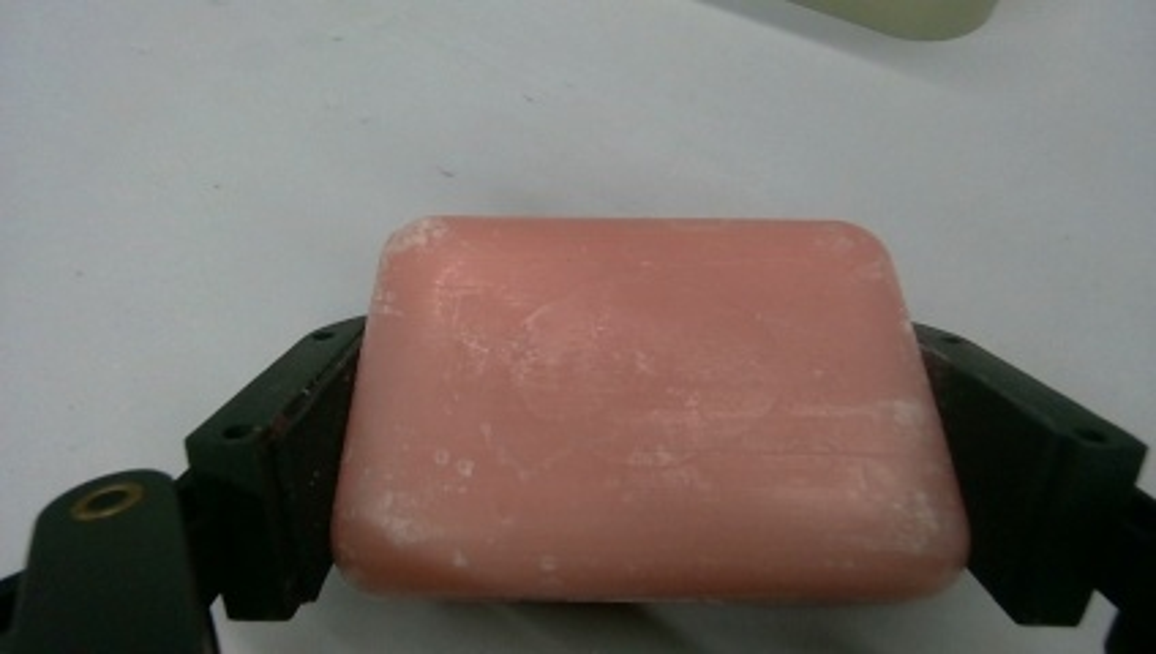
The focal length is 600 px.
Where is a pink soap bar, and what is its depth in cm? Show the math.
Pixel: (644, 421)
Opposite edges: (354, 406), (934, 412)
Apparent size = √((934 - 354)² + (412 - 406)²) = 580 px
Actual size ≈ 7.1 cm
Distance = focal length · actual size / apparent size = 600 · 7.1 / 580 = 7.3 cm
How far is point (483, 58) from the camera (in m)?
0.143
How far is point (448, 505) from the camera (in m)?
0.065
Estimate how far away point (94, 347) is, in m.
0.112
